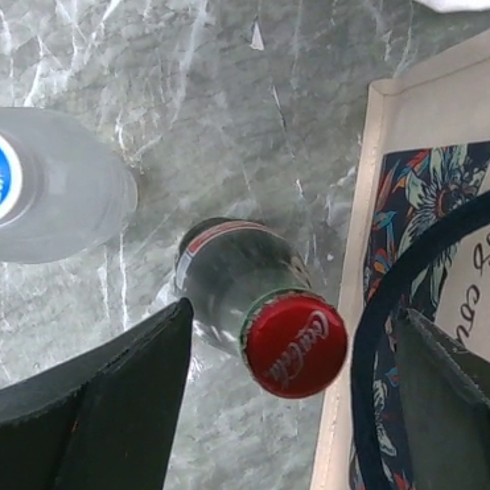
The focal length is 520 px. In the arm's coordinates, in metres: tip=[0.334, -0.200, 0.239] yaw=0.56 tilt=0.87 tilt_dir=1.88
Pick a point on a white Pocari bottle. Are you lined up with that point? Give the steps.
White Pocari bottle: pixel (20, 185)
Going straight down, the gripper lands at: (293, 316)
Error right in the picture ~ -0.076 m
Error up in the picture ~ 0.037 m
Picture right, in the arm's axes = (cos(yaw), sin(yaw)) = (cos(0.56), sin(0.56)) = (0.847, 0.531)
Picture up, in the arm's axes = (-sin(yaw), cos(yaw)) = (-0.531, 0.847)
Move = error right * picture right + error up * picture up = -0.076 * (0.847, 0.531) + 0.037 * (-0.531, 0.847) = (-0.084, -0.009) m
Target = tip + move = (0.334, -0.200) + (-0.084, -0.009) = (0.250, -0.209) m
Length of the move = sqrt((-0.084)**2 + (-0.009)**2) = 0.084 m
Lined up (within 0.02 m)? 0.084 >= 0.02, so no
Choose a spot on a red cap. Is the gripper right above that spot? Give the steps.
Red cap: pixel (296, 337)
Going straight down, the gripper lands at: (293, 316)
Error right in the picture ~ -0.005 m
Error up in the picture ~ -0.002 m
Picture right, in the arm's axes = (cos(yaw), sin(yaw)) = (cos(0.56), sin(0.56)) = (0.847, 0.531)
Picture up, in the arm's axes = (-sin(yaw), cos(yaw)) = (-0.531, 0.847)
Move = error right * picture right + error up * picture up = -0.005 * (0.847, 0.531) + (-0.002) * (-0.531, 0.847) = (-0.003, -0.004) m
Target = tip + move = (0.334, -0.200) + (-0.003, -0.004) = (0.331, -0.204) m
Length of the move = sqrt((-0.003)**2 + (-0.004)**2) = 0.005 m
Lined up (within 0.02 m)? 0.005 < 0.02, so yes
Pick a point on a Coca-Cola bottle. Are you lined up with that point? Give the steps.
Coca-Cola bottle: pixel (243, 279)
Going straight down, the gripper lands at: (293, 316)
Error right in the picture ~ -0.011 m
Error up in the picture ~ 0.009 m
Picture right, in the arm's axes = (cos(yaw), sin(yaw)) = (cos(0.56), sin(0.56)) = (0.847, 0.531)
Picture up, in the arm's axes = (-sin(yaw), cos(yaw)) = (-0.531, 0.847)
Move = error right * picture right + error up * picture up = -0.011 * (0.847, 0.531) + 0.009 * (-0.531, 0.847) = (-0.014, 0.002) m
Target = tip + move = (0.334, -0.200) + (-0.014, 0.002) = (0.320, -0.198) m
Length of the move = sqrt((-0.014)**2 + 0.002**2) = 0.014 m
Lined up (within 0.02 m)? 0.014 < 0.02, so yes
